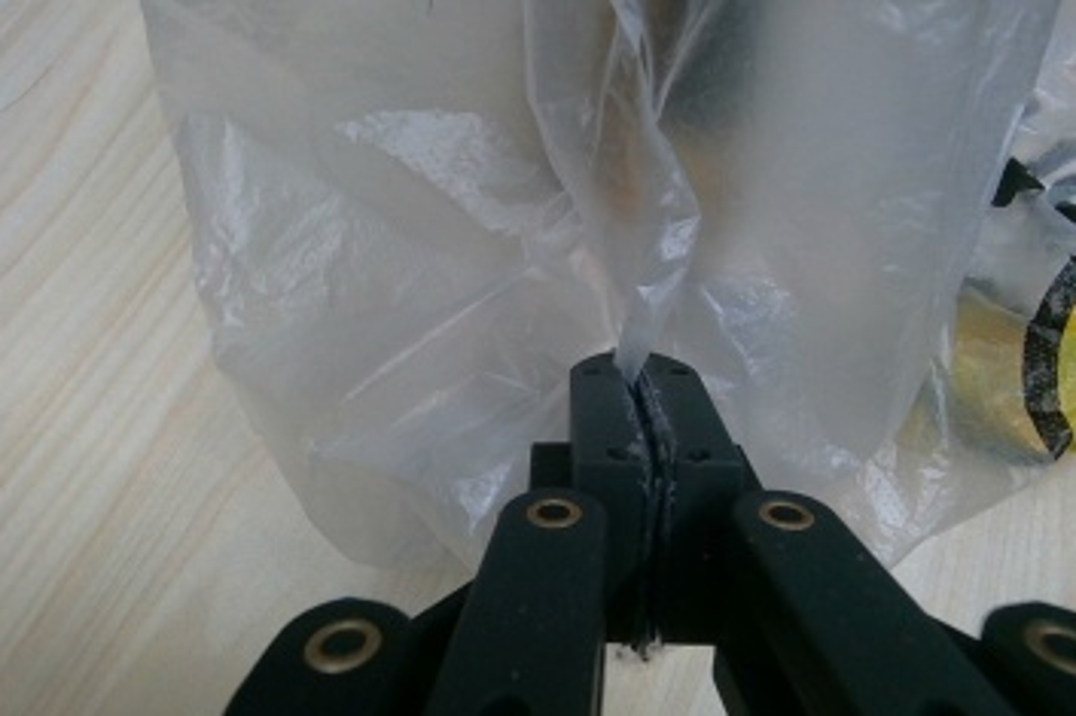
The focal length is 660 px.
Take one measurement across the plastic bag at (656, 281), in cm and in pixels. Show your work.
Actual size ≈ 18.2 cm
Edges: (196, 281), (958, 281)
Size in pixels = 958 - 196 = 762 px
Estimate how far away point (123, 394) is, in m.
0.165
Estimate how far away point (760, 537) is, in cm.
6.9
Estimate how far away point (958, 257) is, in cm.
13.2
